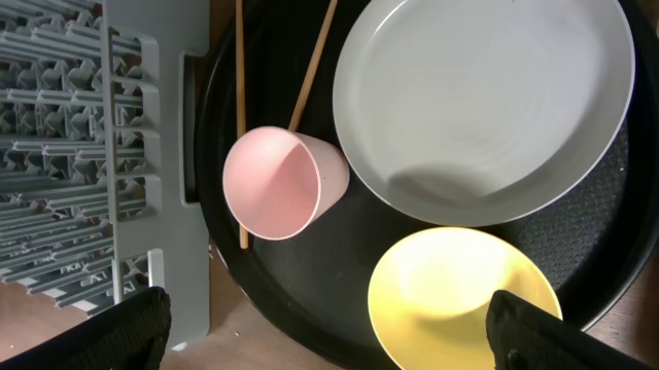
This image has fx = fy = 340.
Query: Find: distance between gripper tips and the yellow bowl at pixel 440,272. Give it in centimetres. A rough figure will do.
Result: 20 cm
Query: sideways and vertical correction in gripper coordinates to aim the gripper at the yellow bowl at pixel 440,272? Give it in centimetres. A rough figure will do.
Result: right 9 cm, then down 10 cm
